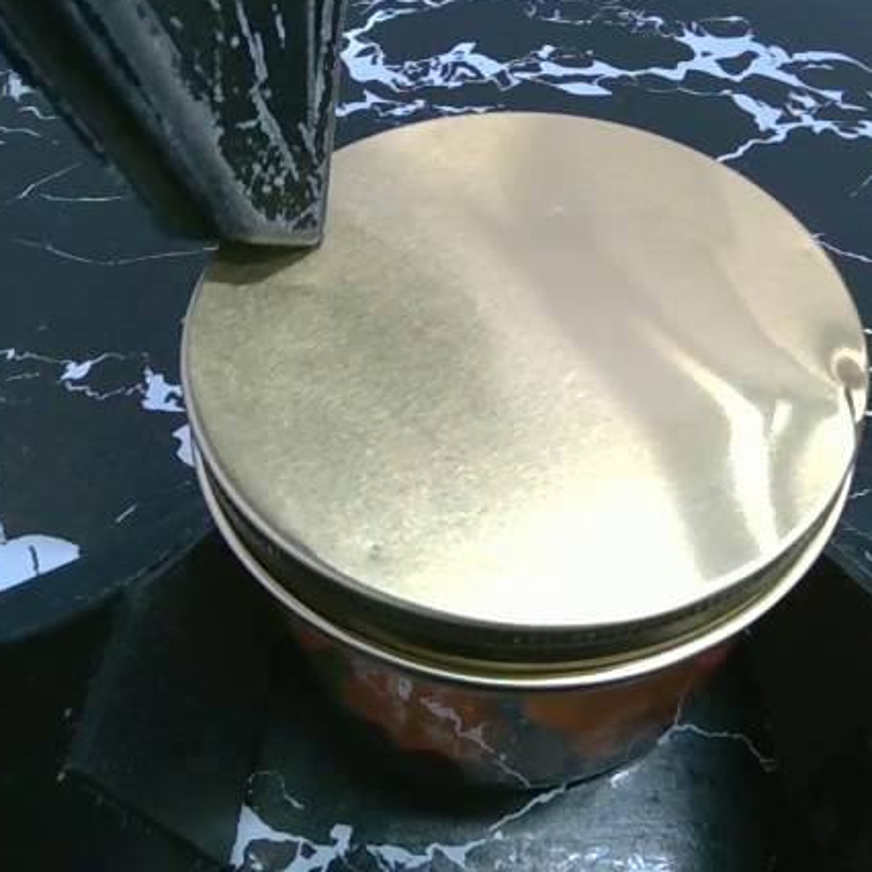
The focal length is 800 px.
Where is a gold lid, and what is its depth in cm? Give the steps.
Pixel: (545, 410)
Edge pixels: (185, 384), (866, 384)
Size in pixels = 866 - 185 = 681 px
Physical size ≈ 7.8 cm
Distance = focal length * physical size / size in pixels = 800 * 7.8 / 681 = 9.2 cm
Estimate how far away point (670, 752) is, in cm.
13.0
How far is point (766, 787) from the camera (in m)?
0.127
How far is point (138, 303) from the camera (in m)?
0.182
